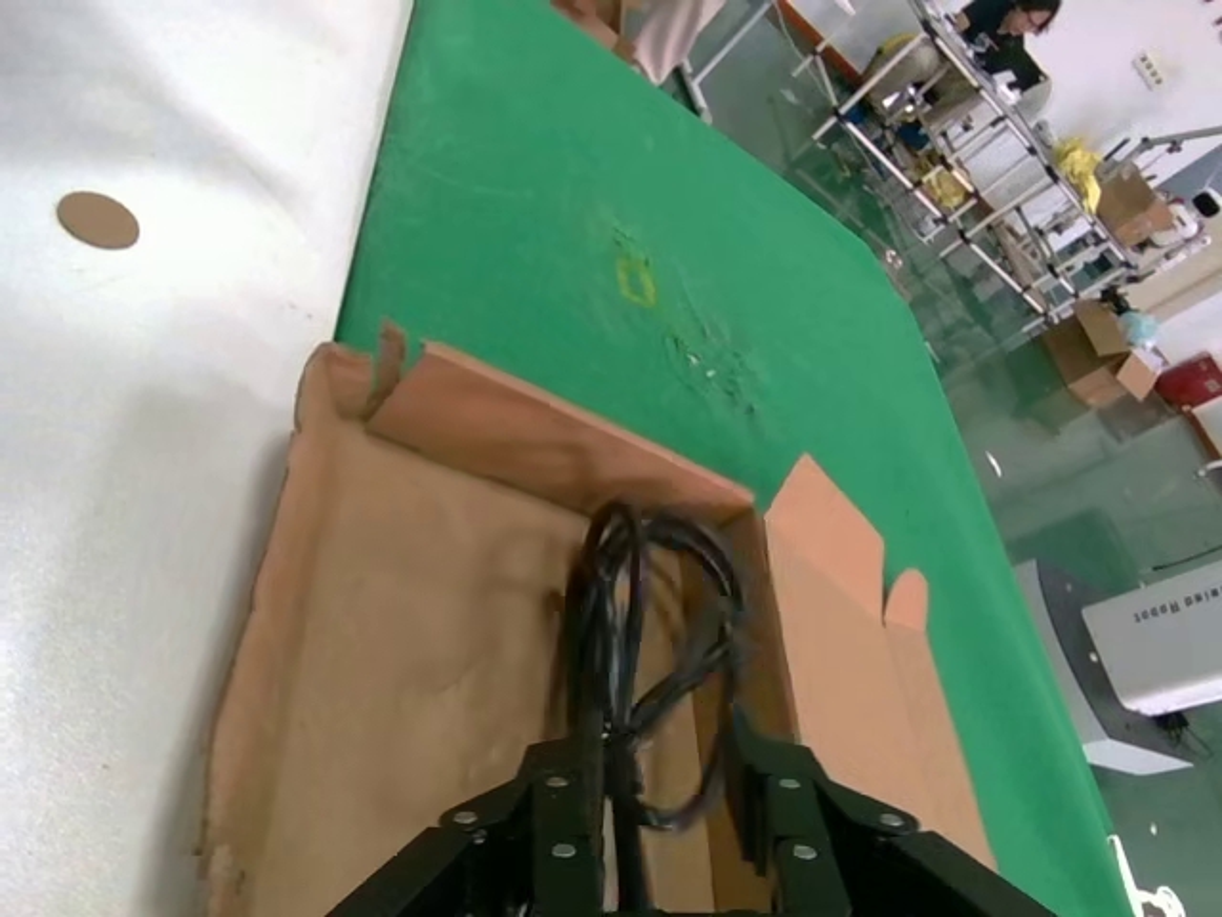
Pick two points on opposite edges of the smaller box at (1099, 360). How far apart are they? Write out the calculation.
Actual span ≈ 60.5 cm
Opposite edges: (1066, 322), (1128, 394)
Span in pixels = sqrt((1128 - 1066)^2 + (394 - 322)^2) = 95 px
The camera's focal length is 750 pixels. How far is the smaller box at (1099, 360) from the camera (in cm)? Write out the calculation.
Distance = focal length * actual span / span in pixels = 750 * 60.5 / 95 = 477.6 cm
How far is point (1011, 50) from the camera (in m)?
3.877
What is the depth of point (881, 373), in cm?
68.4
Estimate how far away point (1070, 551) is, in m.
3.201
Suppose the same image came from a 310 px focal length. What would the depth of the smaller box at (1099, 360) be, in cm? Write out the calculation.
Distance = focal length * actual span / span in pixels = 310 * 60.5 / 95 = 197.4 cm
